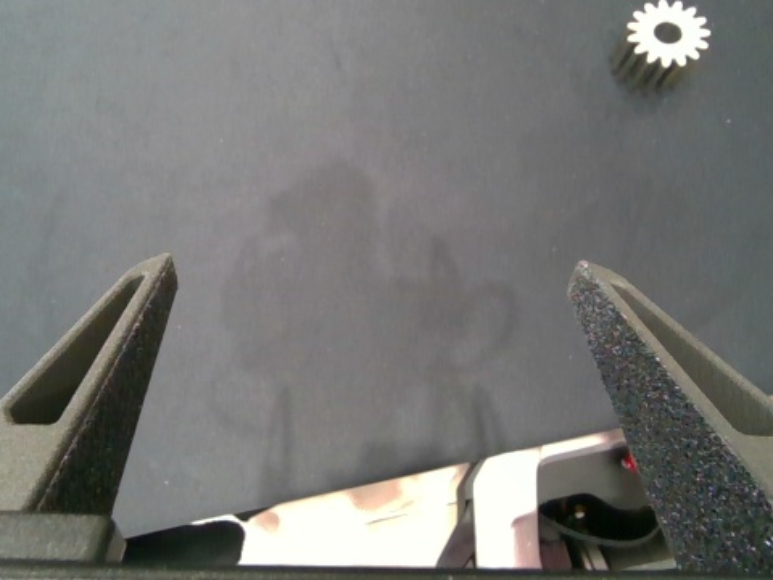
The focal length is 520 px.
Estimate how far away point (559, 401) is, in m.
0.270
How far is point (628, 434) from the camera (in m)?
0.100
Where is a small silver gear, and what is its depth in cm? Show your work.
Position in the image: (664, 42)
Edges: (628, 31), (695, 60)
Size in the image = √((695 - 628)² + (60 - 31)²) = 73 px
Real size ≈ 3.7 cm
Depth = focal length × real size / size in the image = 520 × 3.7 / 73 = 26.4 cm
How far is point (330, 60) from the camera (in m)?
0.325
